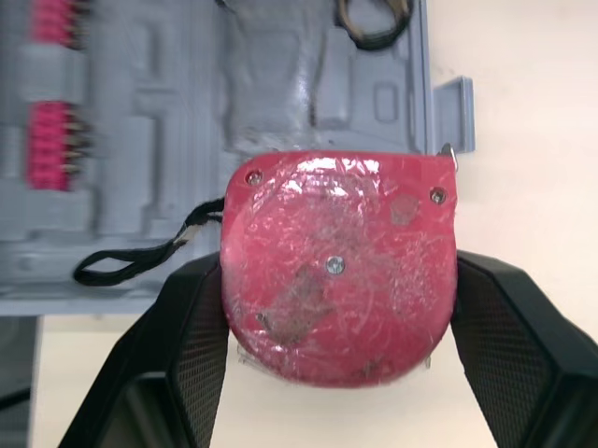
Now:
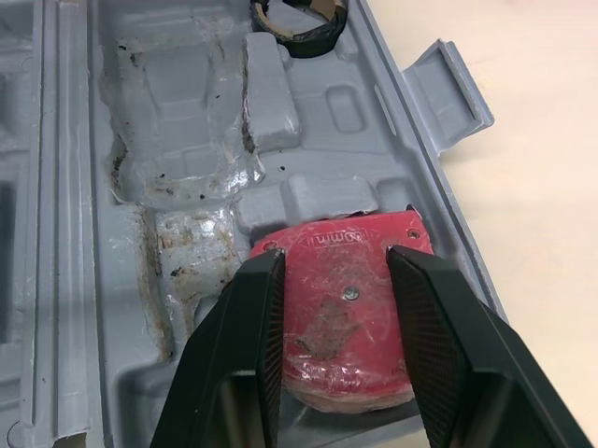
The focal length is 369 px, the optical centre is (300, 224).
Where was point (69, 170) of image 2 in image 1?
[197, 115]
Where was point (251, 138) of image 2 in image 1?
[314, 117]
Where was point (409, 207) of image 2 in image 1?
moved
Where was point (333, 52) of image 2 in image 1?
[390, 50]
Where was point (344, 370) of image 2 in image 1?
moved
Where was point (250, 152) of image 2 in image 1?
[312, 125]
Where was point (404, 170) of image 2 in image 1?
hidden
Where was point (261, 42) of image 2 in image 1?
[338, 36]
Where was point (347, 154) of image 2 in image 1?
[375, 140]
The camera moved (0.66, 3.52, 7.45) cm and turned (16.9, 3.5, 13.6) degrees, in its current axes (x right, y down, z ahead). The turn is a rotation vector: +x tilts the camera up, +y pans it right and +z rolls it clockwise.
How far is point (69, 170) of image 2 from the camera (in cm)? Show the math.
Same point in image 1: (197, 115)
Lens distortion: small
Without the rotation = (197, 115) rotated by (-16.9, -3.5, -13.6) degrees = (166, 254)
Disparity in x = 166 - 69 = 97 px
Pixels from centre = 166 - 300 = -134 px
Depth = (focal length * move right - pixels from centre * move ahead) / disparity = (369 * 0.66 - (-134) * 7.45) / 97 = (243.54 - (-998.3)) / 97 = 1241.84 / 97 = 12.8 cm
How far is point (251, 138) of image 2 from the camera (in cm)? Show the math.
Same point in image 1: (314, 117)
Lens distortion: small
Without the rotation = (314, 117) rotated by (-16.9, -3.5, -13.6) degrees = (279, 230)
Disparity in y = 230 - 138 = 92 px
Pixels from centre = 230 - 224 = 6 px
Depth = (focal length * move down - pixels from centre * move ahead) / disparity = (369 * 3.52 - 6 * 7.45) / 92 = (1298.88 - 44.7) / 92 = 1254.18 / 92 = 13.6 cm
